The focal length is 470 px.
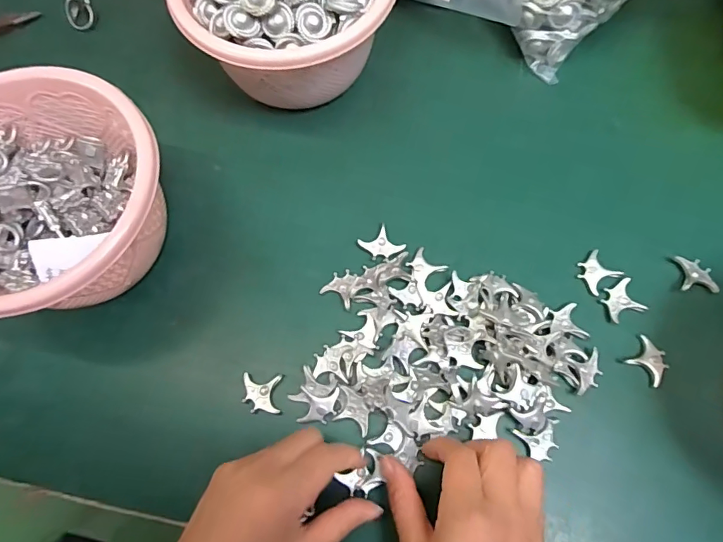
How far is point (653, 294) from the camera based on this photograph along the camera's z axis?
12.45 inches

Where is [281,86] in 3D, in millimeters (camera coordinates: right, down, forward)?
(-55, -126, 320)

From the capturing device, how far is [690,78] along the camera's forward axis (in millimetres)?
366

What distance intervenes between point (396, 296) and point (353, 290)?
2.9cm

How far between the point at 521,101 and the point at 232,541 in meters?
0.356

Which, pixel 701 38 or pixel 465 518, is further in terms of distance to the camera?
pixel 701 38

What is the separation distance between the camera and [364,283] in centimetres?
32.0

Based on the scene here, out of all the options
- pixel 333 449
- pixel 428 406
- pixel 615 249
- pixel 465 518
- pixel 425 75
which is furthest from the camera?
pixel 425 75

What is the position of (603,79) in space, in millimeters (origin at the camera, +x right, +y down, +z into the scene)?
(191, -151, 371)

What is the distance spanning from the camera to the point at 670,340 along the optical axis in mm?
304

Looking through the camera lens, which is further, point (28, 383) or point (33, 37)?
point (33, 37)

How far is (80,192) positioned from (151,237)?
0.188 feet

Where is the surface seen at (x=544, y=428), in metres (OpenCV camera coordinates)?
(0.111, 0.096, 0.285)

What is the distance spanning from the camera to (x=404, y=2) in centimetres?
38.4

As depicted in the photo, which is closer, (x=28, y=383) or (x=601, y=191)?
(x=28, y=383)

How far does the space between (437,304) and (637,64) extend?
0.844 ft

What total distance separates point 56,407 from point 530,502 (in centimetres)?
28.7

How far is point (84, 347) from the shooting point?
309 mm

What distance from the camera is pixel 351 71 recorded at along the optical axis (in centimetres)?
34.2

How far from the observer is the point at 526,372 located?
0.939 ft

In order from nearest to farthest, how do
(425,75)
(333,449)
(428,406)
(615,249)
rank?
(333,449)
(428,406)
(615,249)
(425,75)

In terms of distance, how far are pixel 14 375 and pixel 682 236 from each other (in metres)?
0.463

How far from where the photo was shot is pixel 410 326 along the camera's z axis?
1.004ft
